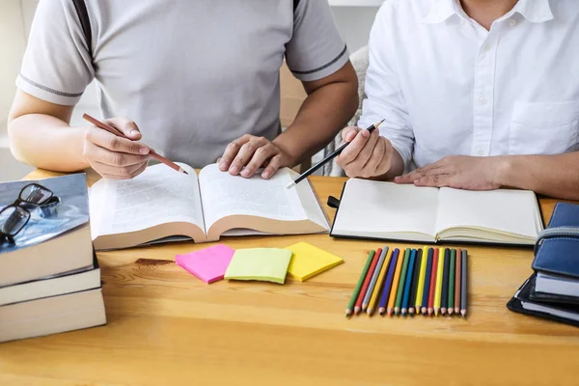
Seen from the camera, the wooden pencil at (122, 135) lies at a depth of 1.39m.
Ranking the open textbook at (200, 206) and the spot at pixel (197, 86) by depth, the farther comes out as the spot at pixel (197, 86).
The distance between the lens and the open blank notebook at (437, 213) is 1.38m.
